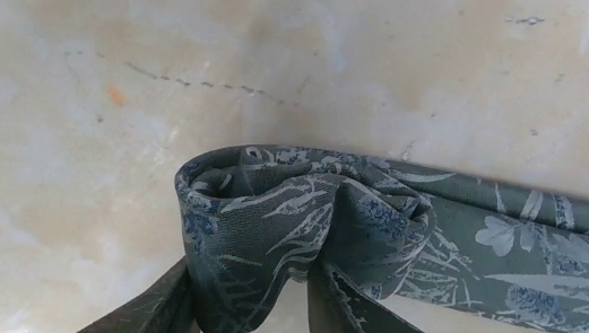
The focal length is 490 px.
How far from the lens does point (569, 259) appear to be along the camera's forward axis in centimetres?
15.6

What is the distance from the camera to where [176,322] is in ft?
0.33

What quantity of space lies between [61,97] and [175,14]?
4.4 centimetres

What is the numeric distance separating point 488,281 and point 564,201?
3.5cm

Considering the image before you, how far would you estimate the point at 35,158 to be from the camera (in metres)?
0.15

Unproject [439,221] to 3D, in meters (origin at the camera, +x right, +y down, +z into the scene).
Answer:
(0.044, 0.017, 0.152)

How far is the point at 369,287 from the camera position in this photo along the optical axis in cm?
14.6

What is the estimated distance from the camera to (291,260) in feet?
0.40

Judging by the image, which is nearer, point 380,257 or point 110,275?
point 380,257

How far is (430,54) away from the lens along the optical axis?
0.499 feet

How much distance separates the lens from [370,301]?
0.340 ft

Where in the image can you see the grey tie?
(263,211)

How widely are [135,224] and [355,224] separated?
0.240 ft

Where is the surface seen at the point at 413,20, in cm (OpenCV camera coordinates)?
(3.5, -4.3, 15.0)

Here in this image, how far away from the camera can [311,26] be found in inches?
5.87

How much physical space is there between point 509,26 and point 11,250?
0.571 feet
